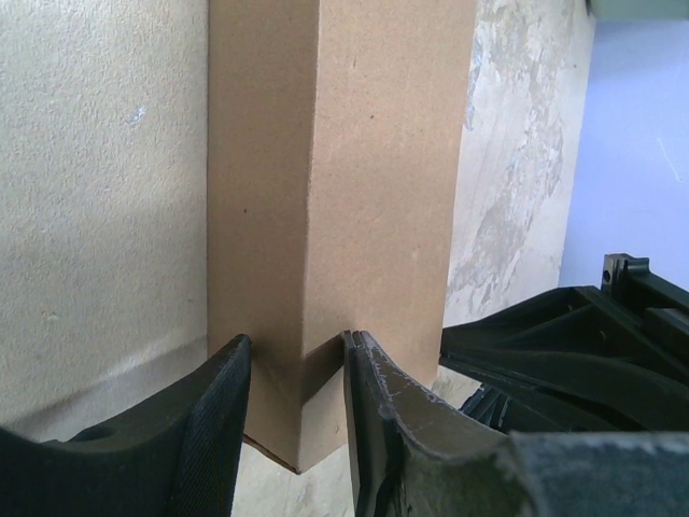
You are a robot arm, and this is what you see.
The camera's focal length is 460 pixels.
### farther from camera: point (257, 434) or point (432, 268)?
Point (432, 268).

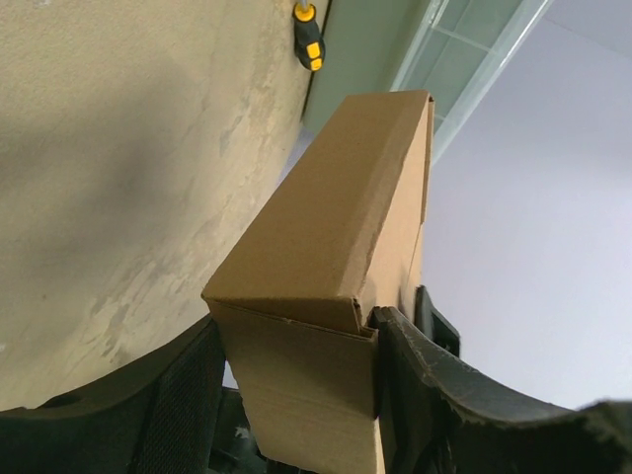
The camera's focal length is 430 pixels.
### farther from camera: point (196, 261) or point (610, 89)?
Point (610, 89).

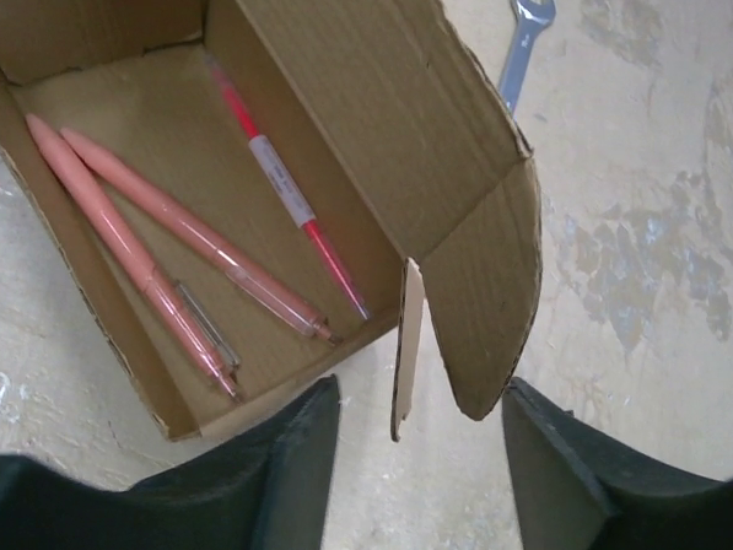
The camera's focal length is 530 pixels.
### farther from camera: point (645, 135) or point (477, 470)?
Point (645, 135).

